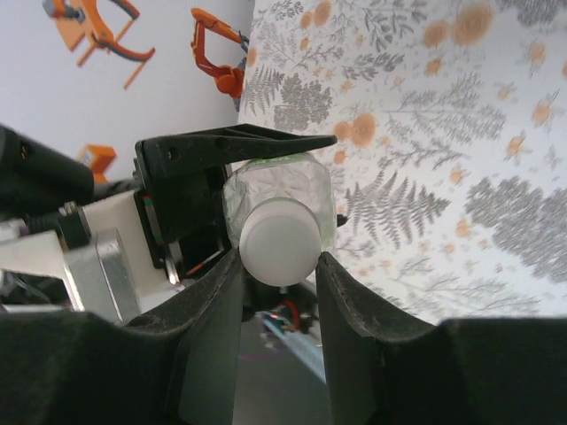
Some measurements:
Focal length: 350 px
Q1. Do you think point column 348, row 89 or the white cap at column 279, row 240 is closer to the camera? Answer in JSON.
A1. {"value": "white cap at column 279, row 240"}

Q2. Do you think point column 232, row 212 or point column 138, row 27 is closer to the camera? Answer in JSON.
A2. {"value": "point column 232, row 212"}

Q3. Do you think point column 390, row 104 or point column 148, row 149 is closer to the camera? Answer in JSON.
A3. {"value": "point column 148, row 149"}

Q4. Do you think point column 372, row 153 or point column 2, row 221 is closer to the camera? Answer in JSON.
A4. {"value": "point column 2, row 221"}

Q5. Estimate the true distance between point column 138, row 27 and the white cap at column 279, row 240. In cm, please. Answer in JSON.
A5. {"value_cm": 71}

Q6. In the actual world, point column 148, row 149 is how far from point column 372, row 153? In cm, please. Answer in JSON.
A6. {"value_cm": 35}

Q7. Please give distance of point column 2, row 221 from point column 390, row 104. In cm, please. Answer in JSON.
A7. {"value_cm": 42}

